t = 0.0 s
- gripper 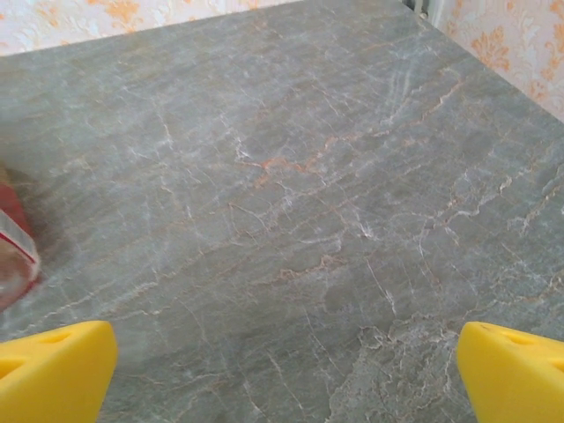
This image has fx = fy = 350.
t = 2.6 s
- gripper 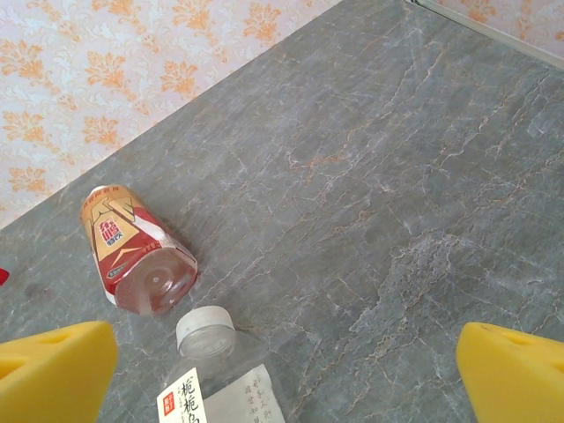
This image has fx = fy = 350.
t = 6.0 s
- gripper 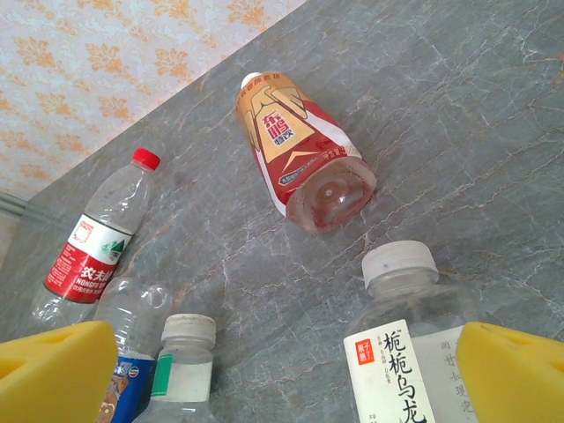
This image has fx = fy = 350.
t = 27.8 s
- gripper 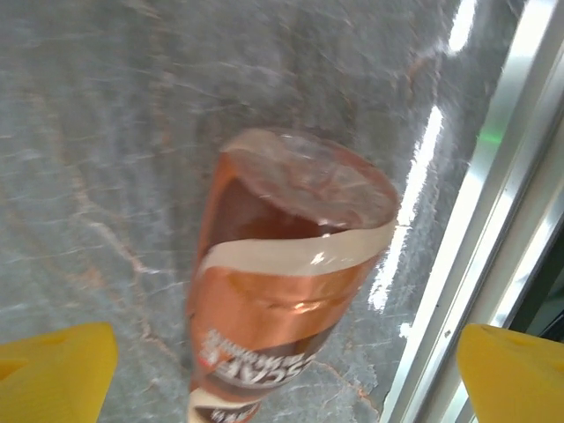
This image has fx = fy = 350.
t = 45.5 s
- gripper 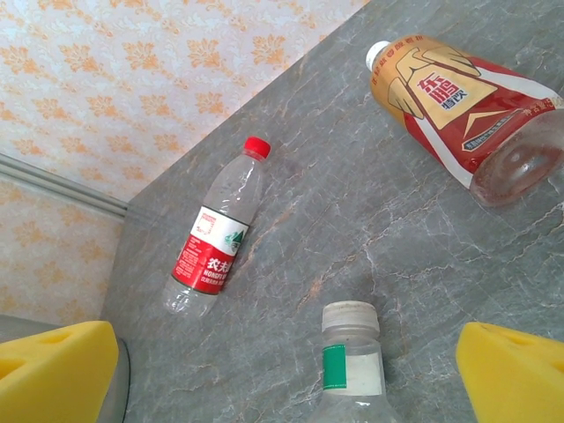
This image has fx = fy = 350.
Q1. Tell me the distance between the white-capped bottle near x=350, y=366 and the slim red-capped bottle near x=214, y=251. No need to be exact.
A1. ~212 mm

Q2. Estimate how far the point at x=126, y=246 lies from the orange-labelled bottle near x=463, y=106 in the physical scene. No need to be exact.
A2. ~685 mm

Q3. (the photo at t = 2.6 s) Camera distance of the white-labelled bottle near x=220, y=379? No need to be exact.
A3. ~250 mm

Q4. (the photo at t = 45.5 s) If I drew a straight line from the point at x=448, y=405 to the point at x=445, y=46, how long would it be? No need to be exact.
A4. ~246 mm

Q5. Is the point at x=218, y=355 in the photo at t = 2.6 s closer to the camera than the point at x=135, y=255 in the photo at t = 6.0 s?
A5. Yes

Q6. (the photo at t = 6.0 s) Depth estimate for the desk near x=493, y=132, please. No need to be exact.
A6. ~226 mm

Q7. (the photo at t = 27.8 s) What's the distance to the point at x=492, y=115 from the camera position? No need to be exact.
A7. ~130 mm

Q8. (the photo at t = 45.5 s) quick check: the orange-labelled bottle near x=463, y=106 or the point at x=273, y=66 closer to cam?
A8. The orange-labelled bottle near x=463, y=106

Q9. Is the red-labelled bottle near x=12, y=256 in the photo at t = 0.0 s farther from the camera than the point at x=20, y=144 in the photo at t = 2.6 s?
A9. No

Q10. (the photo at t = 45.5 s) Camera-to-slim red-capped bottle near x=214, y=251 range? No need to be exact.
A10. ~386 mm

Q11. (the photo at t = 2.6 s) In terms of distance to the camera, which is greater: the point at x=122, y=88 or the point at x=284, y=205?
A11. The point at x=122, y=88

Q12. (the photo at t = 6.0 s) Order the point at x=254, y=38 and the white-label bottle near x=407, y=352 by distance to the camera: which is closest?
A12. The white-label bottle near x=407, y=352

